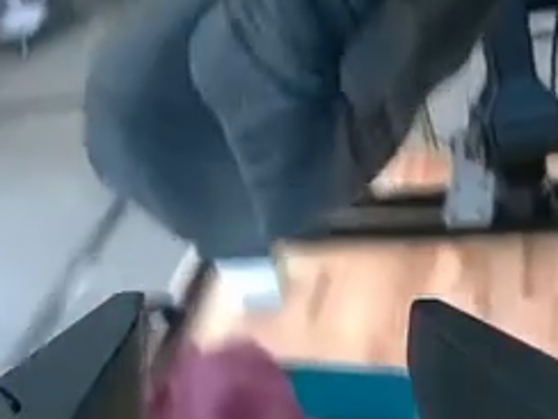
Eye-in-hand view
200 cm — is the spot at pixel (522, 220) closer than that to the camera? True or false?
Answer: true
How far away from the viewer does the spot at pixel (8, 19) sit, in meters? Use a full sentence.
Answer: Relative to the camera, the spot at pixel (8, 19) sits at a depth of 4.629 m.
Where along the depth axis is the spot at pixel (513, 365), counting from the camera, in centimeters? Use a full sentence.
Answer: The depth of the spot at pixel (513, 365) is 8.5 cm.
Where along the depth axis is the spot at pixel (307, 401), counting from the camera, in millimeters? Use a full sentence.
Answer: Along the camera's viewing axis, the spot at pixel (307, 401) is 695 mm out.
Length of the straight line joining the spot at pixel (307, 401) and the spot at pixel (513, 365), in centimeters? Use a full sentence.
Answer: From the spot at pixel (307, 401) to the spot at pixel (513, 365) it is 63.1 cm.
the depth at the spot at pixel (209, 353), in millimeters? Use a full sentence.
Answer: The depth of the spot at pixel (209, 353) is 640 mm.
